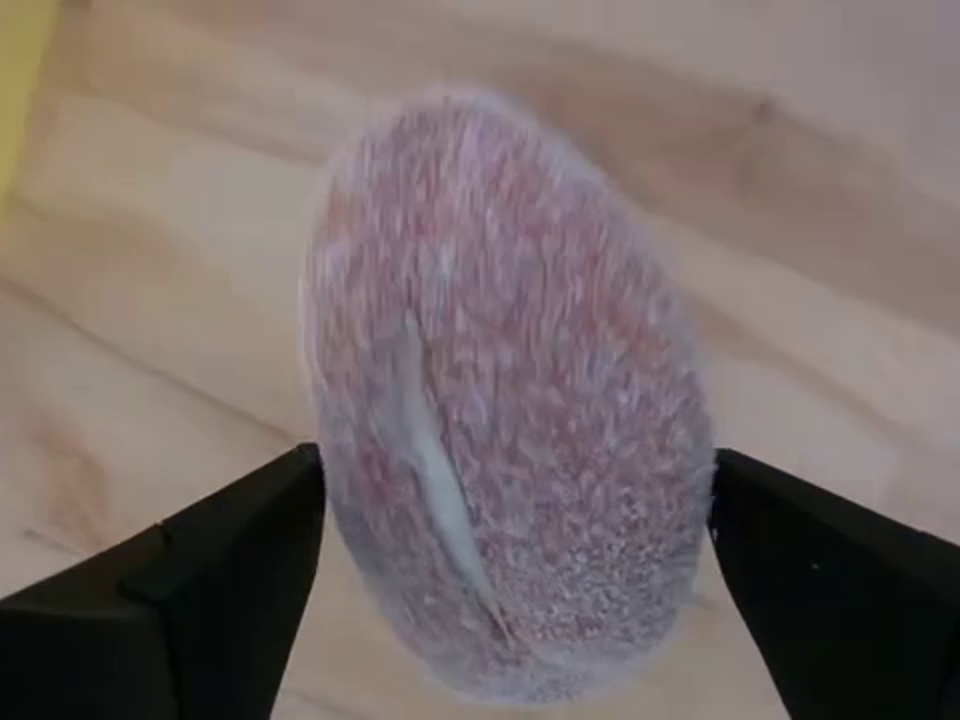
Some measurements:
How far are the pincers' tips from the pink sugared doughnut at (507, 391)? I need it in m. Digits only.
0.02

